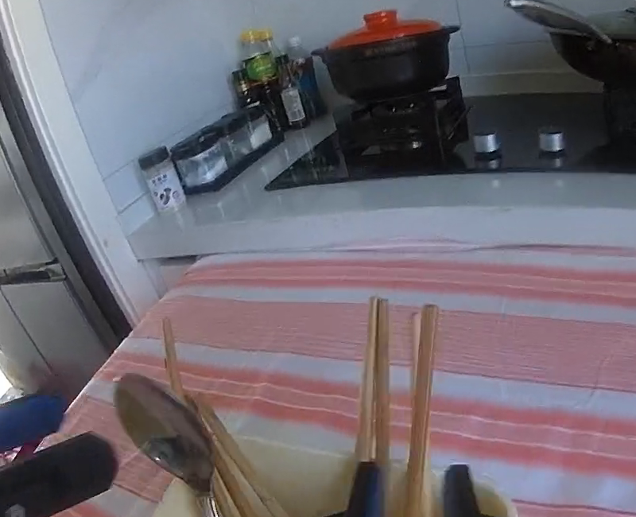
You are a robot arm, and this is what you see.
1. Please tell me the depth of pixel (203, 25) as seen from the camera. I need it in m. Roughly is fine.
About 0.95 m
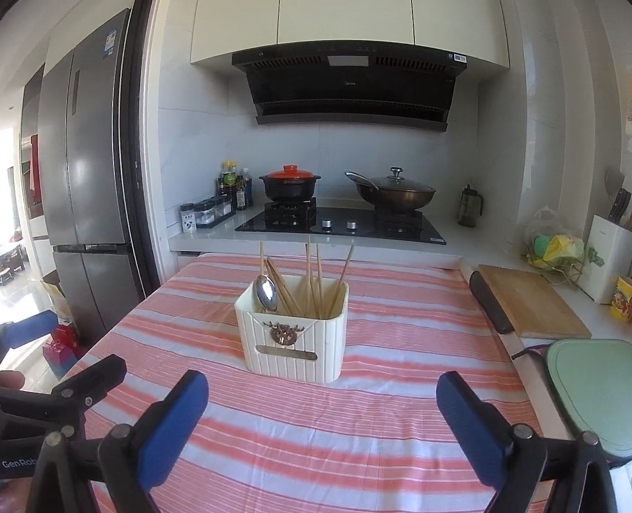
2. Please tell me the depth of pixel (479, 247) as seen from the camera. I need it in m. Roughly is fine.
About 0.86 m
